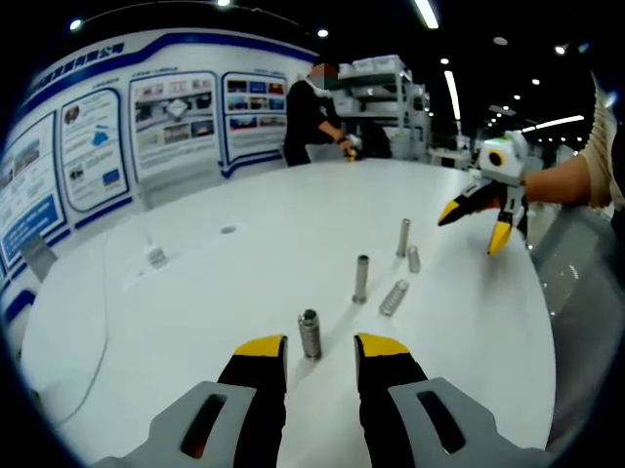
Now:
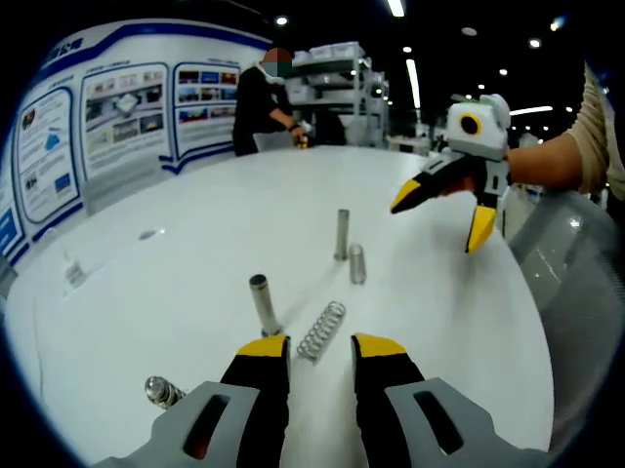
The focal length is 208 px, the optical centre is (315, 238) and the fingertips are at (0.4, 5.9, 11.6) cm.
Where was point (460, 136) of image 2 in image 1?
[489, 166]
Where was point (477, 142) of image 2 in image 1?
[501, 172]
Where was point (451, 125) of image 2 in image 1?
[486, 158]
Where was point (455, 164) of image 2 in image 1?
[485, 188]
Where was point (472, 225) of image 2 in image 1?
[492, 236]
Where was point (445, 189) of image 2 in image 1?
[478, 208]
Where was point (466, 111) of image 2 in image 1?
[492, 148]
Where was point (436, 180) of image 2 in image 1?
[470, 202]
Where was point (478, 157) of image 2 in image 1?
[501, 183]
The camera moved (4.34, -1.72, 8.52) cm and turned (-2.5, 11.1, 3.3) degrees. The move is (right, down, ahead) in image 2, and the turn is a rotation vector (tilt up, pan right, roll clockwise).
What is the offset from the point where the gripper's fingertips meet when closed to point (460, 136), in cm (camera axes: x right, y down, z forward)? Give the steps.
Same point in image 1: (489, 166)
Lens distortion: too large to triangulate
Depth ≈ 17.9 cm
Right of the camera ≈ 17.1 cm
Down from the camera ≈ -12.1 cm
From the fingertips = (right, down, depth) − fingertips = (17.1, -12.1, 17.9) − (0.4, 5.9, 11.6) = (16.7, -18.0, 6.3) cm
Would the fingertips close on that exact spot? no
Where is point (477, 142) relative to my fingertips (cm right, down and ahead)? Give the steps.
Same point in image 1: (501, 172)
Lens distortion: too large to triangulate
Depth ≈ 16.4 cm
Right of the camera ≈ 18.3 cm
Down from the camera ≈ -10.9 cm
From the fingertips = (right, down, depth) − fingertips = (18.3, -10.9, 16.4) − (0.4, 5.9, 11.6) = (17.9, -16.8, 4.8) cm
Would the fingertips close on that exact spot? no
